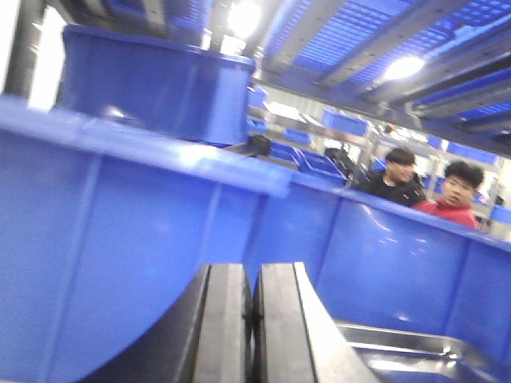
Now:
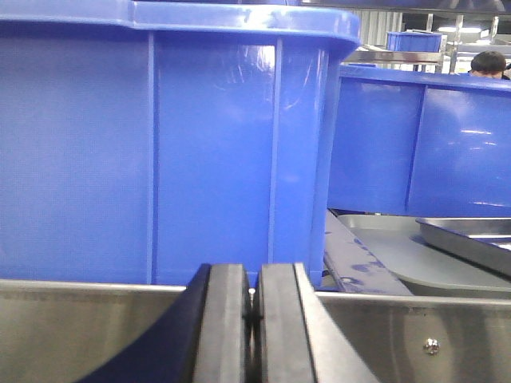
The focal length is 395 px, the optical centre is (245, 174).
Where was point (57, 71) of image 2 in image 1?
out of view
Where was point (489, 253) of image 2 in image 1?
hidden
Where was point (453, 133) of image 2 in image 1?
[360, 245]
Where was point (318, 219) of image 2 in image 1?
hidden
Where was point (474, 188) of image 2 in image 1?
[370, 297]
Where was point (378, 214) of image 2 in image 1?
hidden
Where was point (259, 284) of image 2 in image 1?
on the gripper
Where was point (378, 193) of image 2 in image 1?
hidden
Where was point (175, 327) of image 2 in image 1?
on the gripper
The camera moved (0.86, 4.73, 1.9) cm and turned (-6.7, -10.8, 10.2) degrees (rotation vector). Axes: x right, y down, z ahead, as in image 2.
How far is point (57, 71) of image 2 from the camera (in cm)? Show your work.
Same point in image 1: out of view, so can't triangulate
Depth by eye ≈ 21.9 cm
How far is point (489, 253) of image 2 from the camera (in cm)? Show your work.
Same point in image 1: hidden, so can't triangulate
Depth by eye ≈ 35.1 cm
